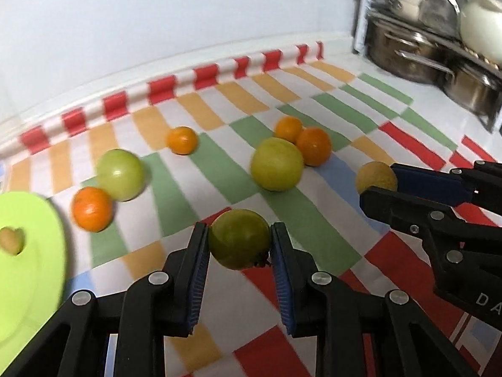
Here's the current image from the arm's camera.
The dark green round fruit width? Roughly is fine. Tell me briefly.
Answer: It's about 28 mm across.
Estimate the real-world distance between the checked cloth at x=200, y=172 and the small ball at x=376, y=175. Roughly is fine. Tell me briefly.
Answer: Around 180 mm.
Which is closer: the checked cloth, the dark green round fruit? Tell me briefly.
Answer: The dark green round fruit is closer.
